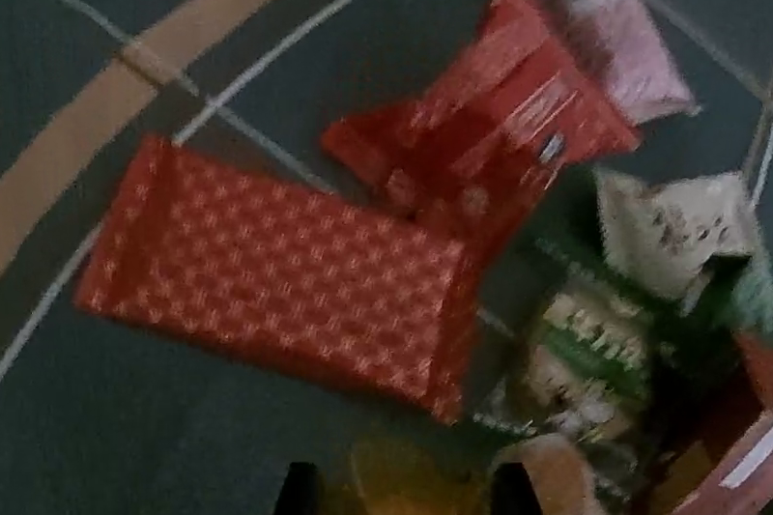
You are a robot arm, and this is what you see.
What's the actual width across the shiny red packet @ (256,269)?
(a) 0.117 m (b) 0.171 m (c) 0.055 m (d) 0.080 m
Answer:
(c) 0.055 m
